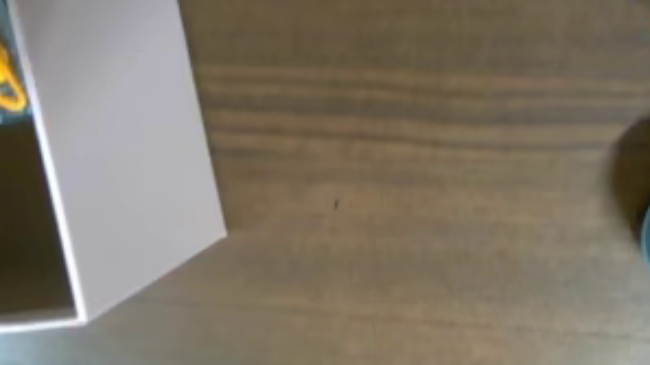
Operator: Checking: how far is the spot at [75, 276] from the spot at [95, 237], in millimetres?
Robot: 15 millimetres
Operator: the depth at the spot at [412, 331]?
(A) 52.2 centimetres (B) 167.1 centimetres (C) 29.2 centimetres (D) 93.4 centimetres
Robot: (C) 29.2 centimetres
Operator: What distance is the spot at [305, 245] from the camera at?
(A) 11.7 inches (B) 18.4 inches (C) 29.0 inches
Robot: (A) 11.7 inches
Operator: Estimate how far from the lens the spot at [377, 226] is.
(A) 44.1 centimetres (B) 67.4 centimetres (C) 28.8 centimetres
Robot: (C) 28.8 centimetres
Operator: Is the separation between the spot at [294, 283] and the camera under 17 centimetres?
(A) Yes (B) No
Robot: (B) No
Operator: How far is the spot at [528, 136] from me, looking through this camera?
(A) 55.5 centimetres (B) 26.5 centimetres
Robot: (B) 26.5 centimetres
